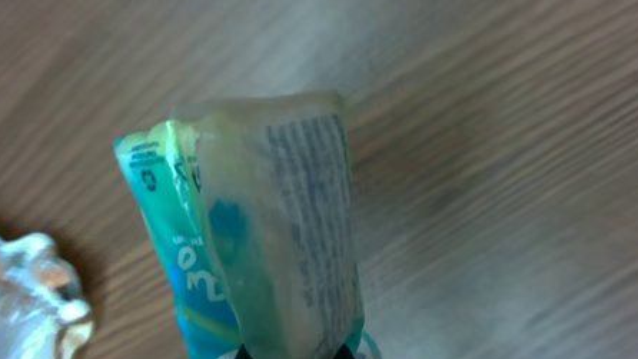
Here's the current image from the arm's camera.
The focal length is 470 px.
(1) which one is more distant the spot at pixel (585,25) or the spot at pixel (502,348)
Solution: The spot at pixel (502,348)
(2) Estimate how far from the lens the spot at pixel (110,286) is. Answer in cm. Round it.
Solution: 29 cm
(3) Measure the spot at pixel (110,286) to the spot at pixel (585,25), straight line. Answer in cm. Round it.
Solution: 31 cm
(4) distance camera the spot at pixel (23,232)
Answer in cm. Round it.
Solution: 29 cm
